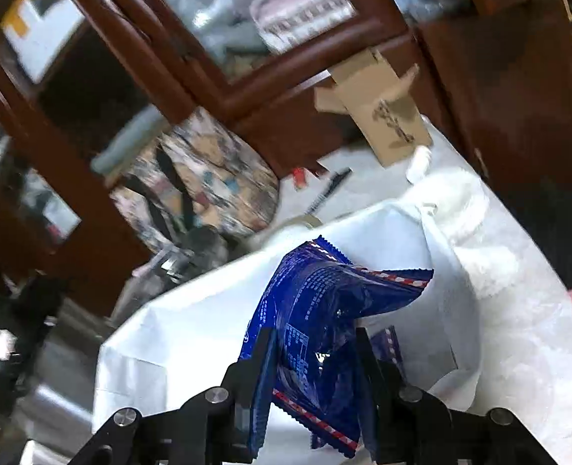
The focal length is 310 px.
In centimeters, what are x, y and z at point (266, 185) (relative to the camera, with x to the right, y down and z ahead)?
(-3.5, -8.2, 52.8)

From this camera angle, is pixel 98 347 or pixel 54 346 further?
pixel 98 347

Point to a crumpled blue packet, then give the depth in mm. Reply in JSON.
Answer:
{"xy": [316, 311], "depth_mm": 103}

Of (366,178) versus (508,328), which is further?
(366,178)

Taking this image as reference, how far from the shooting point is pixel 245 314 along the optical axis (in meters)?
0.26

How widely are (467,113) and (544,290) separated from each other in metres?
0.42

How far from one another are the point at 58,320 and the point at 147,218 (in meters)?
0.26

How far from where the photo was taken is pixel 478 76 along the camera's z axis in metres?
0.42

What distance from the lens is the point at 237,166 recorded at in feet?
1.58

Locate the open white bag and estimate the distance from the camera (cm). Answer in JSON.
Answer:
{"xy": [177, 351], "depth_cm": 30.8}

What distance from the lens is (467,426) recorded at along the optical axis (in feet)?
0.19

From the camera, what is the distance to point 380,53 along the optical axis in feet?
1.44

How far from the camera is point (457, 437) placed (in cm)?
5.6

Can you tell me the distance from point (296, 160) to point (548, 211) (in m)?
0.49

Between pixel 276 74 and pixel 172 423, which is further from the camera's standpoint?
pixel 276 74

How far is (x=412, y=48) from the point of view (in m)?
0.43

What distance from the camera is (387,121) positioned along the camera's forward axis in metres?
0.37

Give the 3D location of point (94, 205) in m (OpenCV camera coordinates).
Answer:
(-0.482, -0.078, 0.663)

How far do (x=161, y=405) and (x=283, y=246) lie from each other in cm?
25.6
